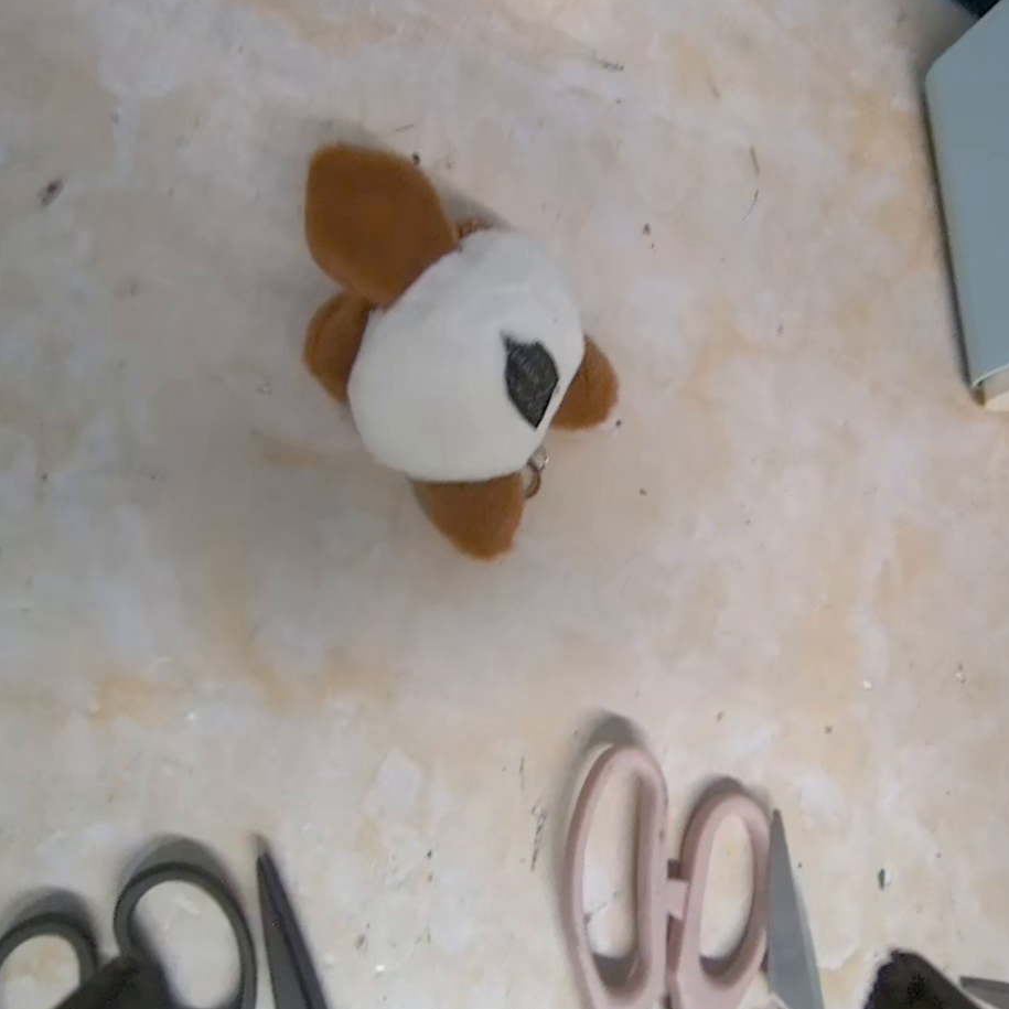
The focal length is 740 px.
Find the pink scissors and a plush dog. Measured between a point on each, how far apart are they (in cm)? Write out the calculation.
Pink scissors: at (655, 983), depth ≈ 21.3 cm
Plush dog: at (457, 357), depth ≈ 18.9 cm
Offset in the image plane ≈ 17.1 cm
Depth offset = 21.3 − 18.9 = 2.4 cm
Straight-line distance = √(offset in the image plane² + depth offset²) = √(17.1² + 2.4²) = 17.3 cm
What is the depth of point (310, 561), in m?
0.205
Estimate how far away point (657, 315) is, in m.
0.259
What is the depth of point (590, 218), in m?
0.256
